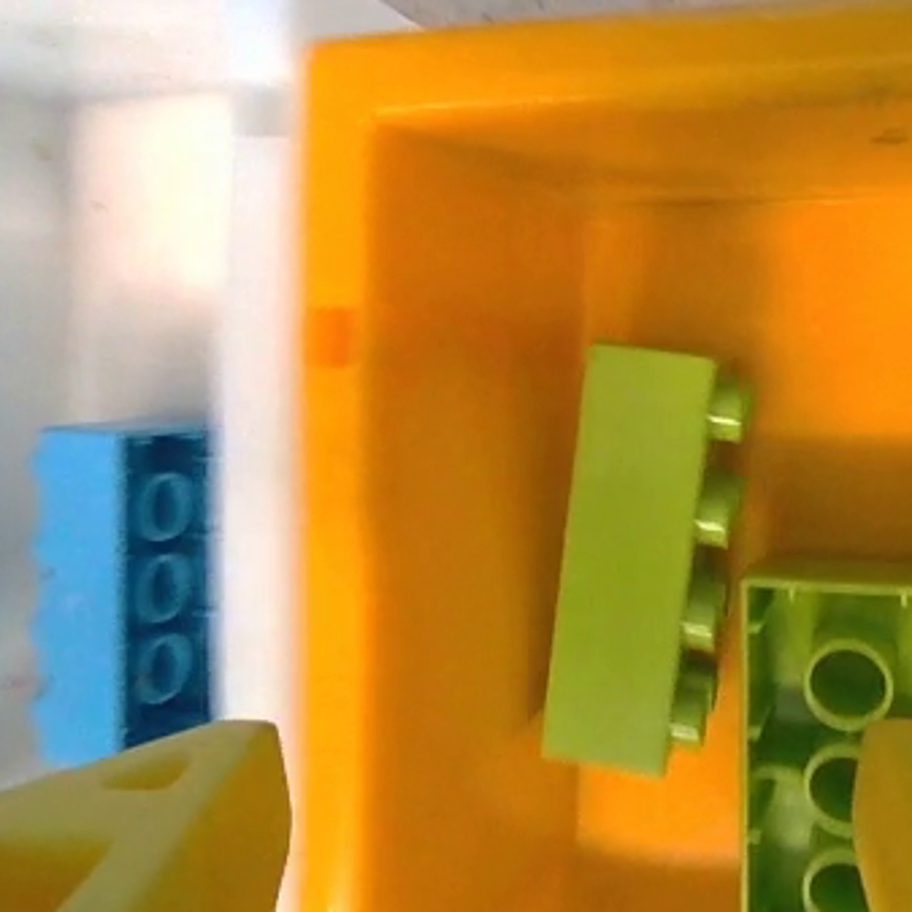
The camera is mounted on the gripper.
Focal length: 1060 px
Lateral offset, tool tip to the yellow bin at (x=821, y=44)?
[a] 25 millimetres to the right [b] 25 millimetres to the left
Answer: a
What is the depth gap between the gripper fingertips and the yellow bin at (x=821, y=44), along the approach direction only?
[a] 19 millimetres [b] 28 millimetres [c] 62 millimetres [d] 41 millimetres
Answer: d
